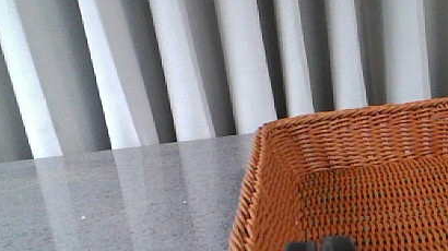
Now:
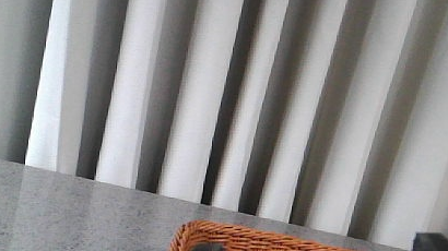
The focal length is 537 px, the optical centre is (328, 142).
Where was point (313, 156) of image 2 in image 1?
[369, 45]
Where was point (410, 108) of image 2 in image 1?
out of view
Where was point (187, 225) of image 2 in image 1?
[263, 127]
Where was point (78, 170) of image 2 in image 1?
[160, 140]
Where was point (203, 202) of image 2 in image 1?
hidden
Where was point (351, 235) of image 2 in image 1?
hidden
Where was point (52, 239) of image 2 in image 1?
[153, 188]
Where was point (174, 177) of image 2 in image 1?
[246, 113]
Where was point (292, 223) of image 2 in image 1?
hidden
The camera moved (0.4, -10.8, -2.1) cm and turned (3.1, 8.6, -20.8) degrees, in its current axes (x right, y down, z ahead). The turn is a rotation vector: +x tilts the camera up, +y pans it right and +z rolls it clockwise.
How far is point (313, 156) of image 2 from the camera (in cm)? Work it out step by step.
Same point in image 1: (369, 45)
Lens distortion: small
Without the rotation = (369, 45) rotated by (-3.1, -8.6, 20.8) degrees = (316, 81)
Parallax in y = 81 - 156 = -75 px
Pixels from centre = 81 - 142 = -61 px
Depth = (focal length * move down - pixels from centre * move ahead) / parallax = (537 * (-10.8) - (-61) * (-2.1)) / (-75) = (-5799.6 - 128.1) / (-75) = -5927.7 / (-75) = 79.0 cm
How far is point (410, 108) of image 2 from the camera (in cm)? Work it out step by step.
Same point in image 1: out of view, so can't triangulate
Depth by eye ~ 78.9 cm
